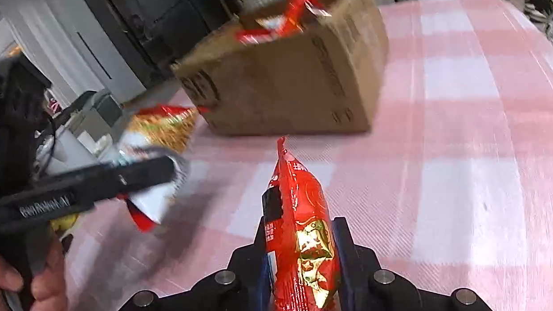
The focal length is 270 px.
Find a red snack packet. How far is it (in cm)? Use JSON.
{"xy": [302, 256], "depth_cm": 8.5}
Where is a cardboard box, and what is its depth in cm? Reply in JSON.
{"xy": [317, 79], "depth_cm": 22.8}
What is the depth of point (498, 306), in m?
0.113
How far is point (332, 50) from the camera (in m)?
0.201
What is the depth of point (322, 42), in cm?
19.8
